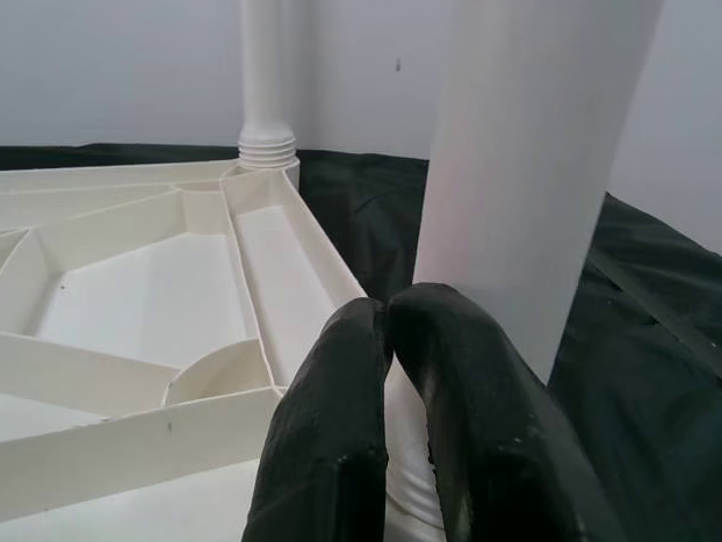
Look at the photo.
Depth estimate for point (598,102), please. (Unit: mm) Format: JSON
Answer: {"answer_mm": 78}
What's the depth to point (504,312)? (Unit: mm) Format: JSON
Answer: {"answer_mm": 91}
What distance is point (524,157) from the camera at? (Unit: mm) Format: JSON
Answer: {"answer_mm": 82}
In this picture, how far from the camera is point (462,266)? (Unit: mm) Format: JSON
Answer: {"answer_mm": 93}
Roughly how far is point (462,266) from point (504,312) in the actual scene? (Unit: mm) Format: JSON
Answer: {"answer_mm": 12}
